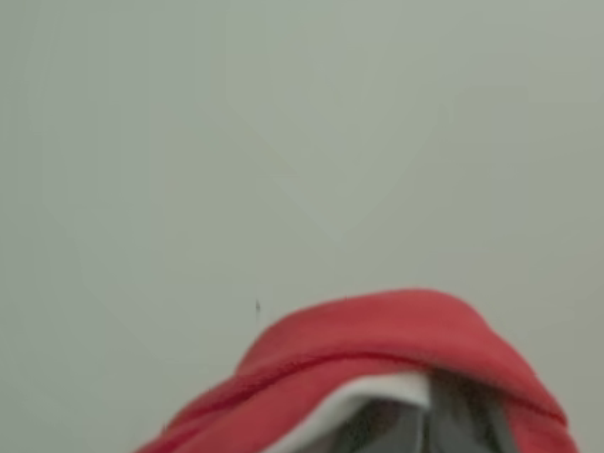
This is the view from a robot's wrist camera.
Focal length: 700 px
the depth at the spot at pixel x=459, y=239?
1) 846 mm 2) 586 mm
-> 2
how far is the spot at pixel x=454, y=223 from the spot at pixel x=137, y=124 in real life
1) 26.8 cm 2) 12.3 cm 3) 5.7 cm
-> 1
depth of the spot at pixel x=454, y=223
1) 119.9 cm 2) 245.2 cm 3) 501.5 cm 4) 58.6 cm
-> 4
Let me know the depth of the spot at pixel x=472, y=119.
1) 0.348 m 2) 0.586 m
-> 2
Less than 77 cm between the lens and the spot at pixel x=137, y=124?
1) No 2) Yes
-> 2
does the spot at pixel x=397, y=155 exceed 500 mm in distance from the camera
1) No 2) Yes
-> 2
